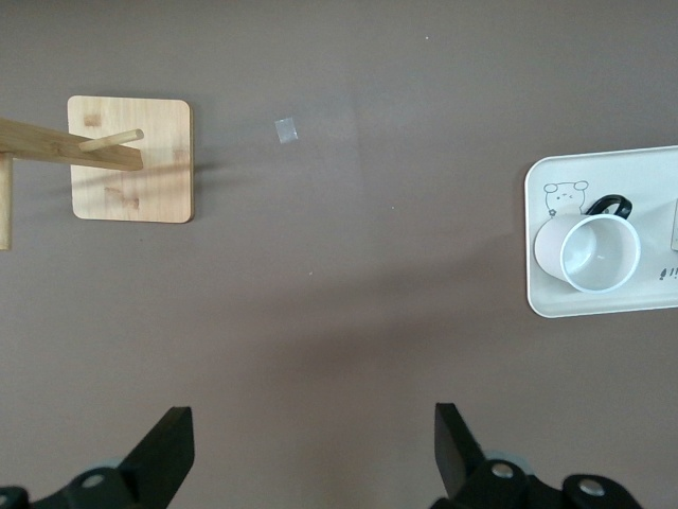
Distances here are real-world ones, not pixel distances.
The straight-line distance between the spot at (481, 253) and the spot at (475, 295) is 5.9 centimeters.
The camera's distance to the spot at (555, 322) comes out to 58.0 centimeters.
The distance from the camera to the spot at (475, 295) is 57.4 centimeters.
A straight line from the spot at (555, 322) to the spot at (263, 265) would be 42.1 centimeters long.
In the comparison between the spot at (114, 99) and the spot at (196, 454), the closer to the camera is the spot at (114, 99).
The picture puts the spot at (481, 253) at a depth of 56.6 centimeters.
Seen from the camera, the spot at (263, 265) lies at a depth of 57.1 centimeters.
